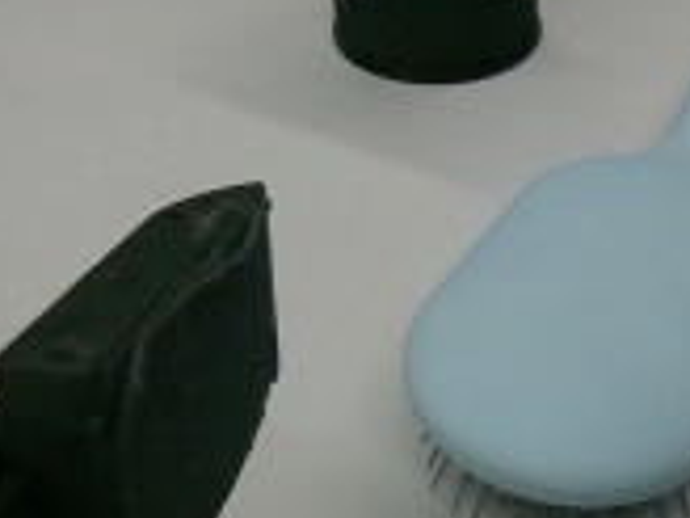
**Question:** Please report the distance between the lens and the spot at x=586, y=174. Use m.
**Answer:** approx. 0.235 m

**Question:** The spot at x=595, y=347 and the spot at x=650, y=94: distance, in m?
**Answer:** approx. 0.169 m

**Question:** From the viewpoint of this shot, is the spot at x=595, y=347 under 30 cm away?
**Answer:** yes

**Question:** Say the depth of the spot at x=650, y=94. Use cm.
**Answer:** approx. 32.1 cm

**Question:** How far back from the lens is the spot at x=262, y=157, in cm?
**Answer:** approx. 31.1 cm

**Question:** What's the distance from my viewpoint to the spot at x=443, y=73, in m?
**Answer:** approx. 0.334 m

